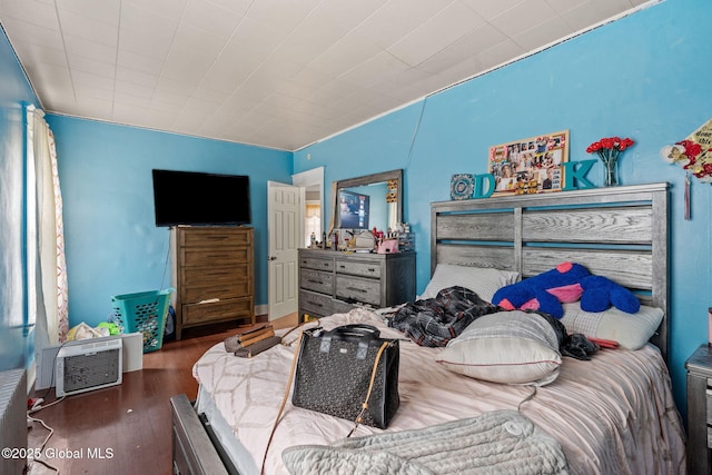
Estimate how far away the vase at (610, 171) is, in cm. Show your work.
Endpoints: (610, 159), (611, 186)
True span ≈ 16.3 cm
Span in the image = √((611 - 610)² + (186 - 159)²) = 27 px
Focal length ≈ 340 px
Depth = focal length × true span / span in the image = 340 × 16.3 / 27 = 205.3 cm
